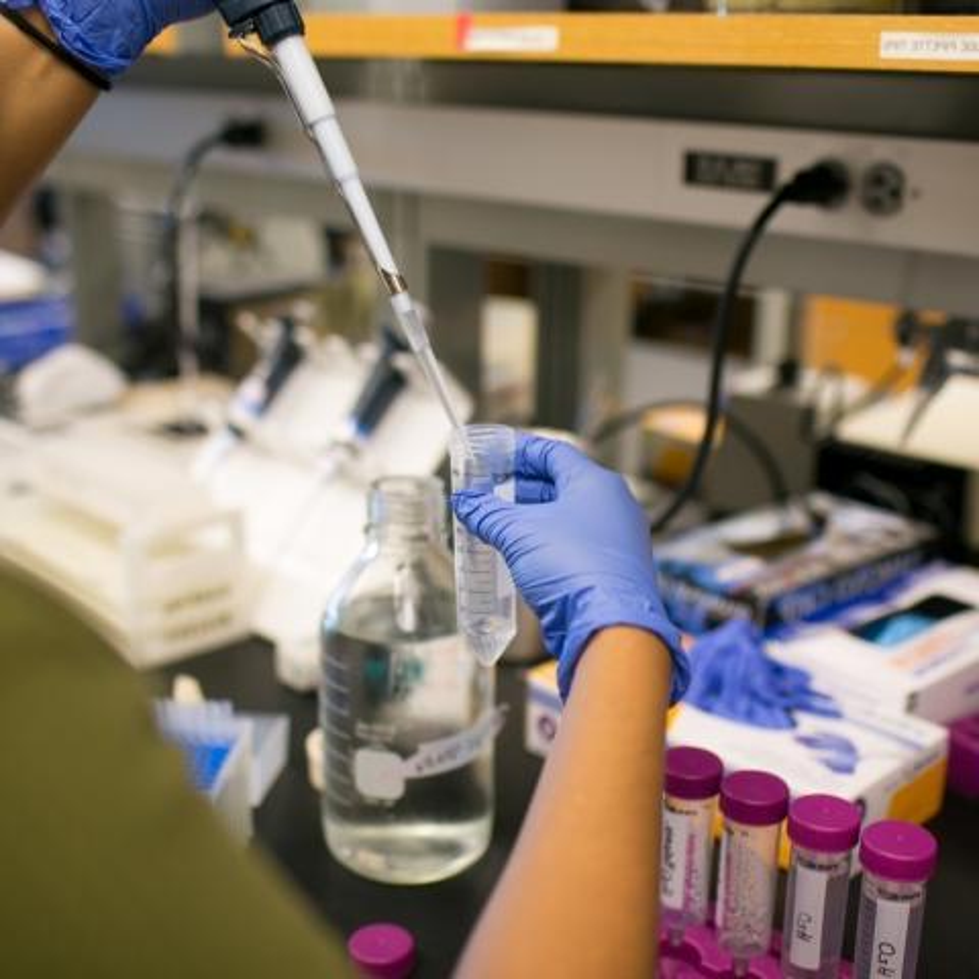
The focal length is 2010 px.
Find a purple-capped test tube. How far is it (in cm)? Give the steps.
Pixel: (749, 863)
Edges: (741, 973), (755, 771)
Apparent span = √((755 - 741)² + (973 - 771)²) = 202 px
True span ≈ 9.6 cm
Distance = focal length · true span / apparent span = 2010 · 9.6 / 202 = 95.5 cm
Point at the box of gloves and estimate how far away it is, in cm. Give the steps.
Pixel: (786, 727)
Edges: (529, 674), (945, 767)
Apparent span = √((945 - 529)² + (767 - 674)²) = 426 px
True span ≈ 23.3 cm
Distance = focal length · true span / apparent span = 2010 · 23.3 / 426 = 109.9 cm
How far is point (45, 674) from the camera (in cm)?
69.2
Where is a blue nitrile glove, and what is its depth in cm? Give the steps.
Pixel: (574, 551)
Edges: (517, 443), (674, 698)
Apparent span = √((674 - 517)² + (698 - 443)²) = 299 px
True span ≈ 13.3 cm
Distance = focal length · true span / apparent span = 2010 · 13.3 / 299 = 89.4 cm
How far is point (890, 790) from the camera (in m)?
1.05
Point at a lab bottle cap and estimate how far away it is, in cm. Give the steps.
Pixel: (898, 851)
Edges: (861, 843), (937, 861)
Apparent span = √((937 - 861)² + (861 - 843)²) = 78 px
True span ≈ 3.5 cm
Distance = focal length · true span / apparent span = 2010 · 3.5 / 78 = 90.2 cm
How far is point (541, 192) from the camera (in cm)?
141.1
